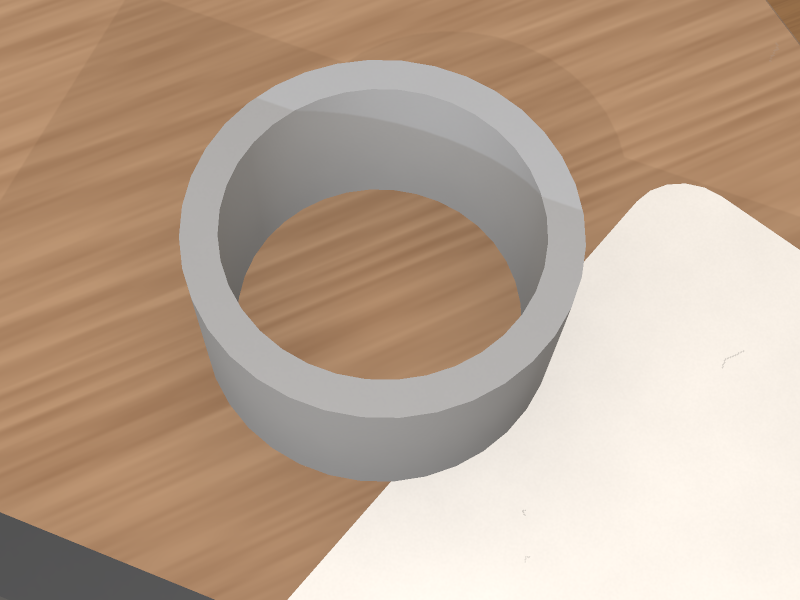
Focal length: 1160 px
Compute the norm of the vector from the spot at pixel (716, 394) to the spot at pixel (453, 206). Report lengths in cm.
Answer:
about 8.7 cm
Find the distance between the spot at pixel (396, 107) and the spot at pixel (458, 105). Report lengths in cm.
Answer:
about 1.7 cm
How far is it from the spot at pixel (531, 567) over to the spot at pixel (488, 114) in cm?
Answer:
about 11.1 cm
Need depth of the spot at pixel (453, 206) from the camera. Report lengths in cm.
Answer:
about 32.4 cm
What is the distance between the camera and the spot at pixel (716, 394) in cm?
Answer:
about 30.4 cm
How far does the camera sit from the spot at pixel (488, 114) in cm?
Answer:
about 28.1 cm
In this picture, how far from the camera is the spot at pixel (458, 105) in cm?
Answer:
about 28.2 cm
